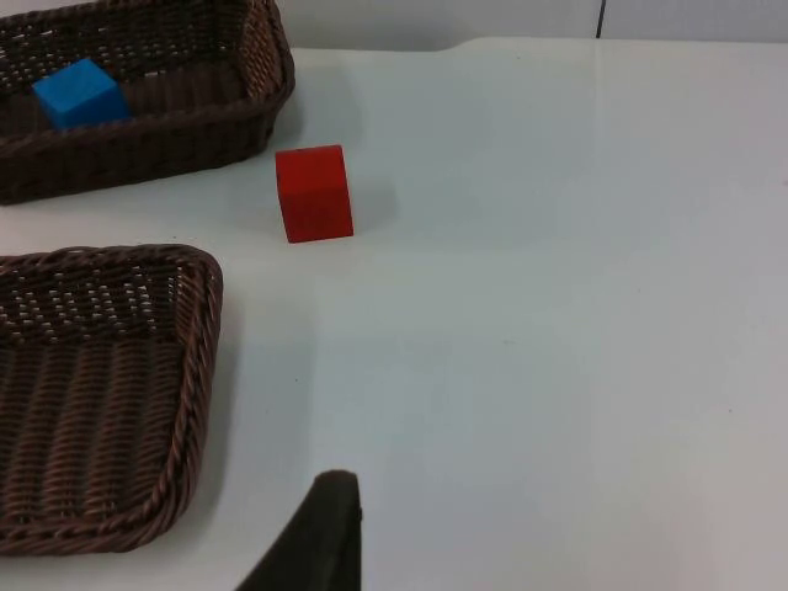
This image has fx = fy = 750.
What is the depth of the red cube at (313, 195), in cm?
53.8
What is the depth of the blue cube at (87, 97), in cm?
57.2
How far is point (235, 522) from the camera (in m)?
0.416
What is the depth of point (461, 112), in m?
0.652
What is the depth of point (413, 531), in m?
0.408
